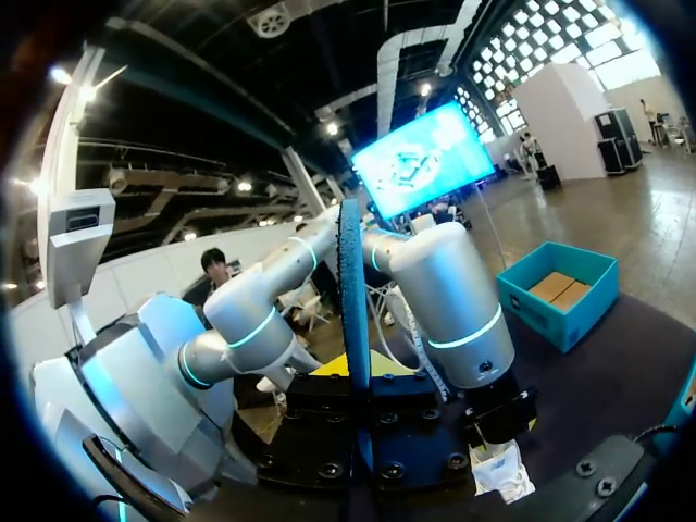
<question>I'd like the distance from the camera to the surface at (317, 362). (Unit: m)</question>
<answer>about 1.708m</answer>
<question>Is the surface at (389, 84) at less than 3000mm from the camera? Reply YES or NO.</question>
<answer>NO</answer>
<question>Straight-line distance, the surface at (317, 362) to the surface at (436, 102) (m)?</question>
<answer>about 7.650m</answer>
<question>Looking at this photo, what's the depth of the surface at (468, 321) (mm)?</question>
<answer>about 209mm</answer>
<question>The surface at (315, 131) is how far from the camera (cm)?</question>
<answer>about 519.9cm</answer>
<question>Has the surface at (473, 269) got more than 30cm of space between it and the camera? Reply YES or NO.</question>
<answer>NO</answer>
